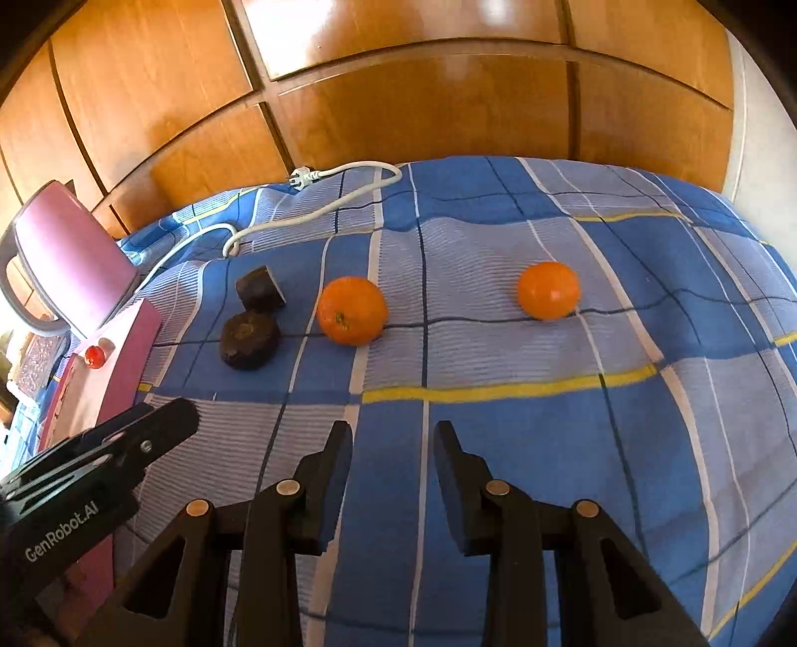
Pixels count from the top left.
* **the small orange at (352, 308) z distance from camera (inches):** 6
